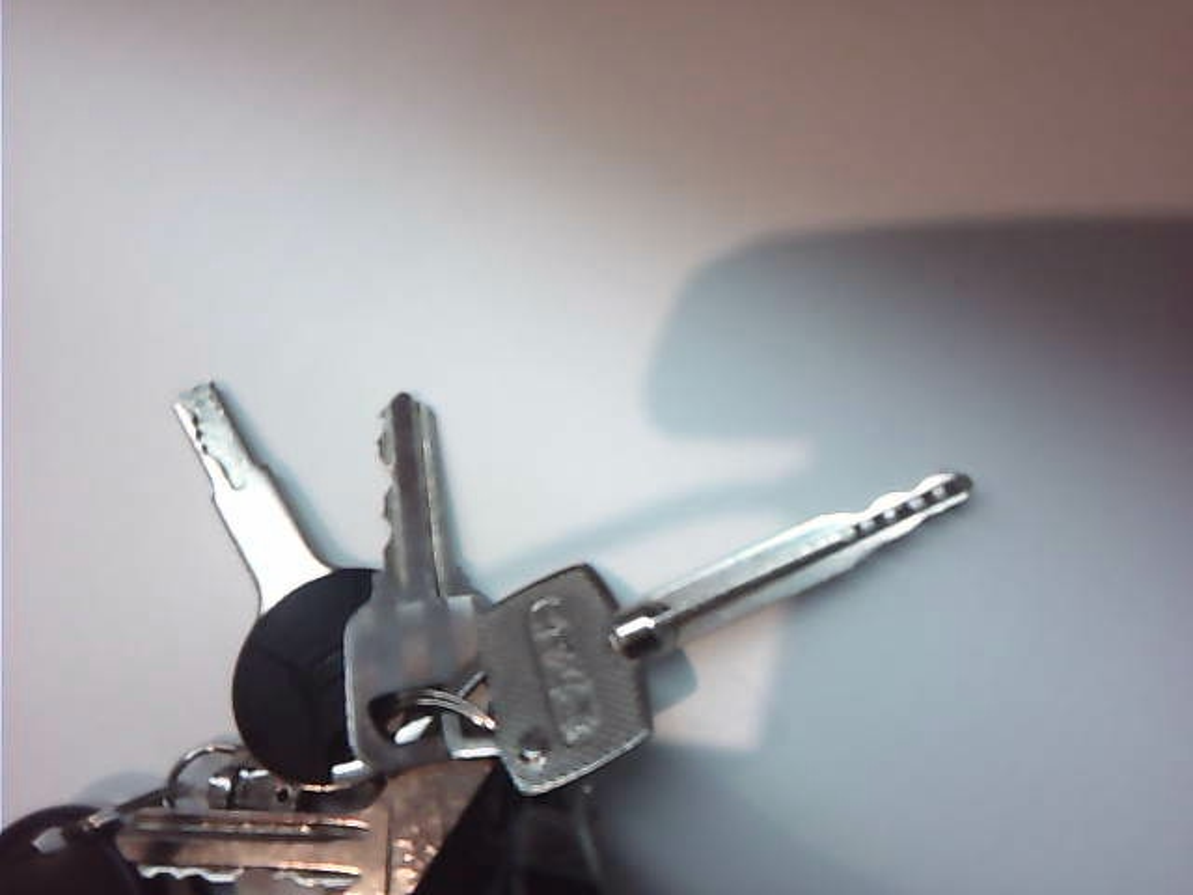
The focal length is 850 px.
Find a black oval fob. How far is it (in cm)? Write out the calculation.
Location: (287, 679)
Edges: (286, 778), (308, 582)
Span in pixels = √((308 - 286)² + (778 - 582)²) = 197 px
Actual span ≈ 2.5 cm
Depth = focal length · actual span / span in pixels = 850 · 2.5 / 197 = 10.8 cm
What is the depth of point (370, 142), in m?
0.134
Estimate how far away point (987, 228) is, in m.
0.108
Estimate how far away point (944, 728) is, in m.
0.099
